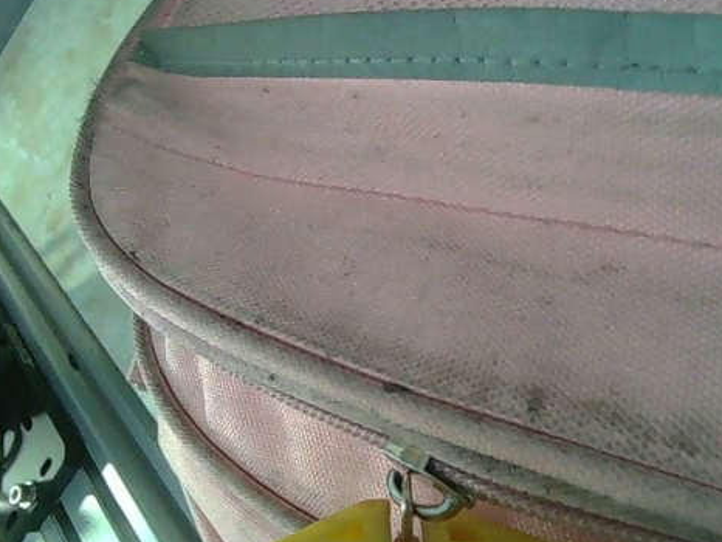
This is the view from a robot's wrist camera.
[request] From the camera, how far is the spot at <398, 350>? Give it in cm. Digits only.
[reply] 9
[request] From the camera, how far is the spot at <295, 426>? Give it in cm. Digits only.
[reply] 11
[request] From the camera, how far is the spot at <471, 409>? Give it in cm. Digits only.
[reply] 8
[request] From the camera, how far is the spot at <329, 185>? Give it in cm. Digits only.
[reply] 11
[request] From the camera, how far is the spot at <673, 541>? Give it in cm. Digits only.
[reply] 6
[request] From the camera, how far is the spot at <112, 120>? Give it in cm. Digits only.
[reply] 13
